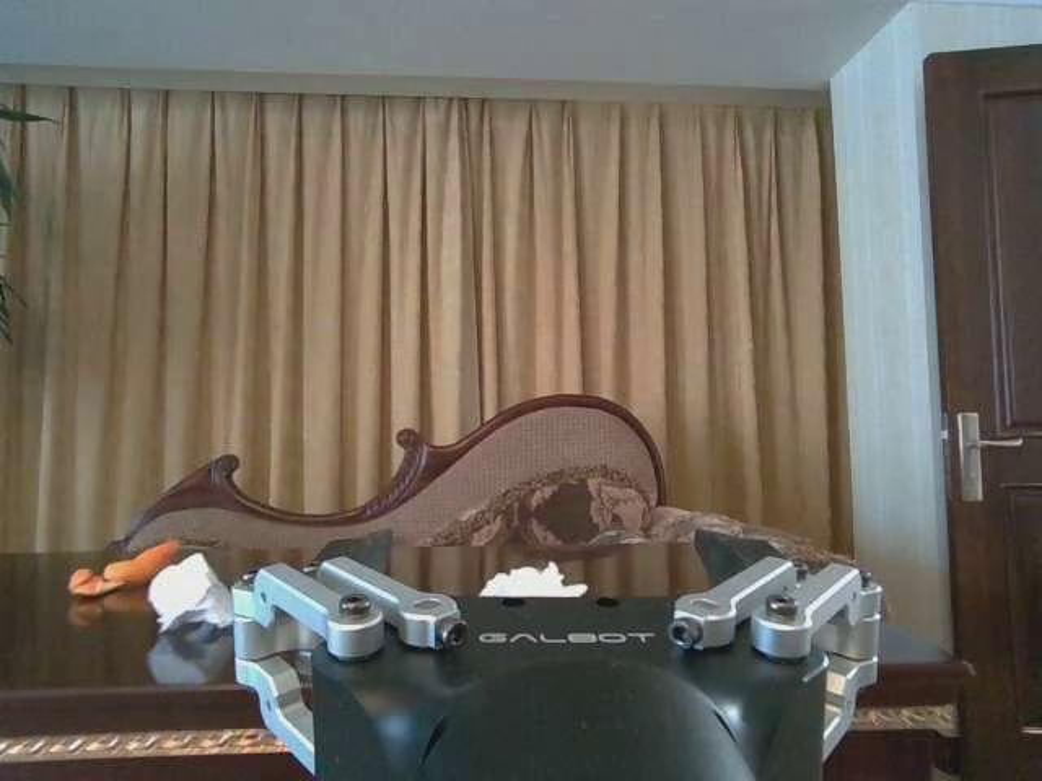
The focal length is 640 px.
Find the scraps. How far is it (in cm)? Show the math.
Location: (188, 591)
Opposite edges: (156, 612), (224, 585)
Size in the image = sqrt((224 - 156)^2 + (612 - 585)^2) = 73 px
Actual size ≈ 5.2 cm
Depth = focal length * actual size / size in the image = 640 * 5.2 / 73 = 45.6 cm
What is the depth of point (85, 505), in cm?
241.7
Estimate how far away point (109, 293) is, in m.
2.470
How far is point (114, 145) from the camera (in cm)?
251.1
